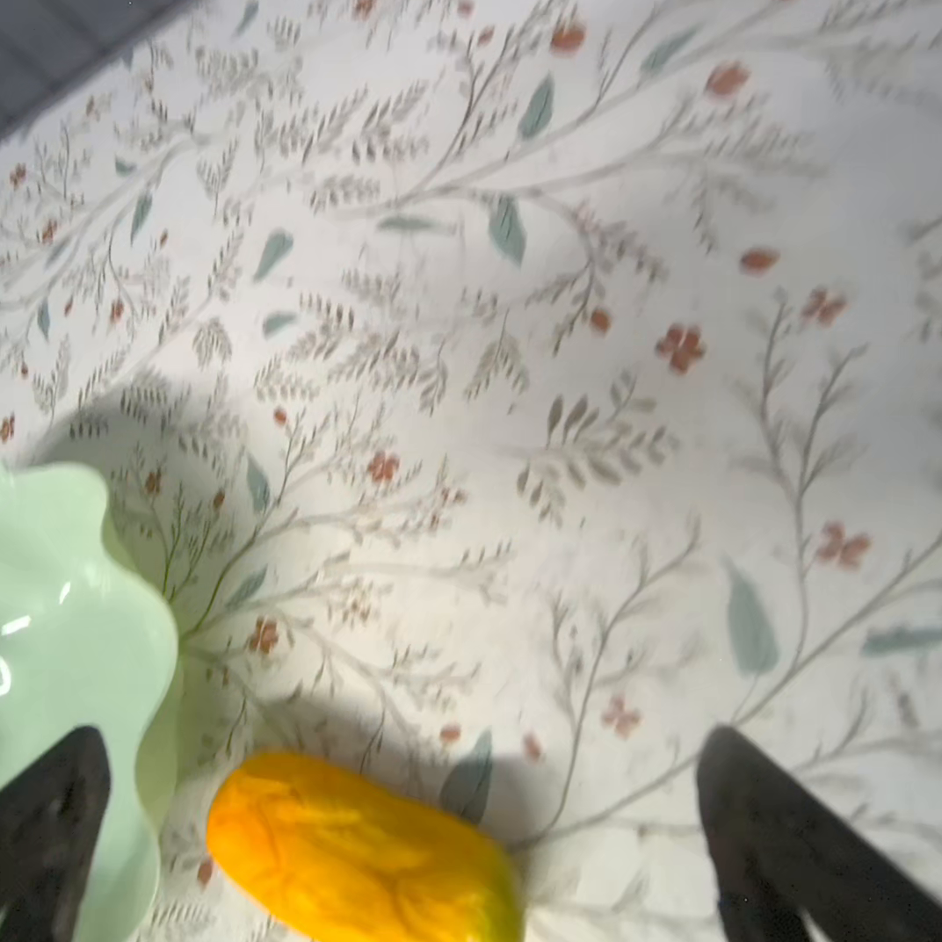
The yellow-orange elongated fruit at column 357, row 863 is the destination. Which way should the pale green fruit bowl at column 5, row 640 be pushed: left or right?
Right.
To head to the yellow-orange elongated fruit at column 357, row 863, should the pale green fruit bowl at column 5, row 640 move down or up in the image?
Down.
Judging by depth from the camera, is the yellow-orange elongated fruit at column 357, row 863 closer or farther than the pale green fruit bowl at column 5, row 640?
Closer.
